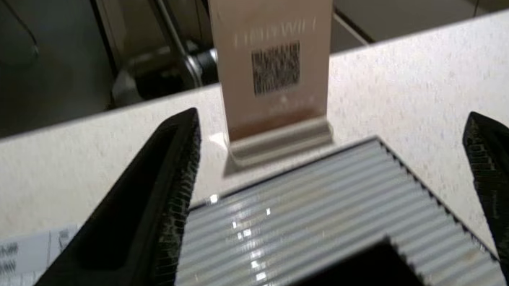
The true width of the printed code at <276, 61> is 4.2 centimeters.
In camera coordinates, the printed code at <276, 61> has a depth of 39.3 centimeters.
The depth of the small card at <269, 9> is 35.9 centimeters.
